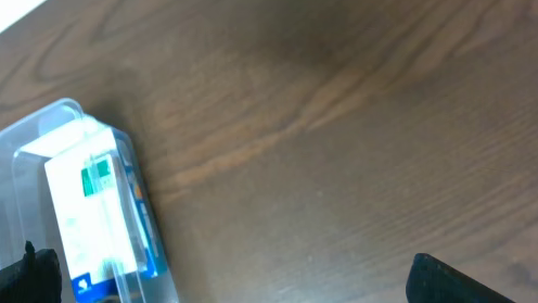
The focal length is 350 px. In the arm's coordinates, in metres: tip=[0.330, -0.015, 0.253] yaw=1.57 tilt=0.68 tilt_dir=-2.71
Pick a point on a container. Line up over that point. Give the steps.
Container: at (59, 131)
Where the gripper would land: (321, 234)
Gap right in the picture ≈ -0.262 m
Gap up in the picture ≈ 0.102 m
Picture right, in the arm's axes = (cos(yaw), sin(yaw)) = (cos(1.57), sin(1.57)) = (0.001, 1.000)
Picture up, in the arm's axes = (-sin(yaw), cos(yaw)) = (-1.000, 0.001)
Move = gap right × picture right + gap up × picture up = -0.262 × (0.001, 1.000) + 0.102 × (-1.000, 0.001) = (-0.102, -0.262) m
New position = tip + move = (0.330, -0.015) + (-0.102, -0.262) = (0.228, -0.277) m
Length of the move = √((-0.102)² + (-0.262)²) = 0.281 m
Already lined up (within 0.02 m)? 0.281 ≥ 0.02, so no
